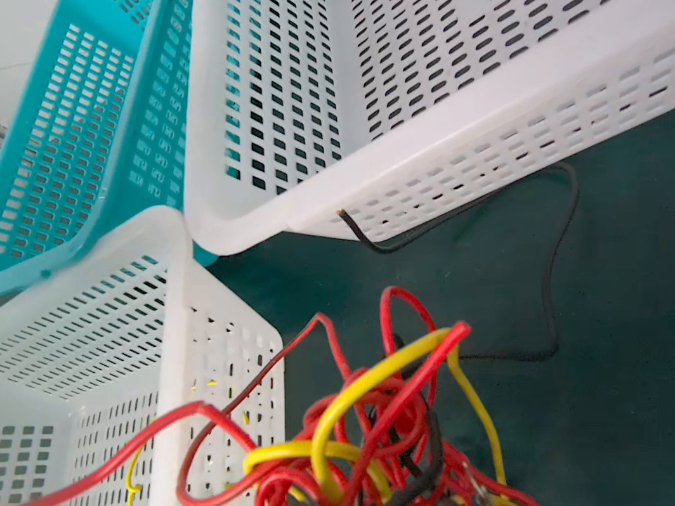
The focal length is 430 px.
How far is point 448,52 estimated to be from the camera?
269 millimetres

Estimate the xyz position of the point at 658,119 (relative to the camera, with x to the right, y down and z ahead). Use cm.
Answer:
(14.6, -5.7, 18.5)

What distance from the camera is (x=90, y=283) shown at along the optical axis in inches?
10.46

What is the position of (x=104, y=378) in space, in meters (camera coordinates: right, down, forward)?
(-0.193, 0.100, 0.371)

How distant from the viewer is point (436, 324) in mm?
221

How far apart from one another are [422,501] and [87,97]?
0.531 m

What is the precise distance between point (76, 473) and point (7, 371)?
3.98 inches

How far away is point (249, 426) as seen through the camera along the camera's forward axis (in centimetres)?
22.2

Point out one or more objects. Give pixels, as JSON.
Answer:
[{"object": "cables", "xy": [394, 435]}]

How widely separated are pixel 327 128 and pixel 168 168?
111mm

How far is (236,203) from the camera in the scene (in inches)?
8.24

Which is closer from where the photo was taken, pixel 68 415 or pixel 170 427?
pixel 170 427

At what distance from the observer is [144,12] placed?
0.517m

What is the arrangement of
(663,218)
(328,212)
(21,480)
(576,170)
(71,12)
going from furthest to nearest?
(71,12), (21,480), (576,170), (663,218), (328,212)

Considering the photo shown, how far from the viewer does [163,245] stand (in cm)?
23.0

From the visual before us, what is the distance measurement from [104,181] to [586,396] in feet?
0.871

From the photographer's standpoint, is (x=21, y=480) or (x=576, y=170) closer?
(x=576, y=170)

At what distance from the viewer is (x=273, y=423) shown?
24.6 cm
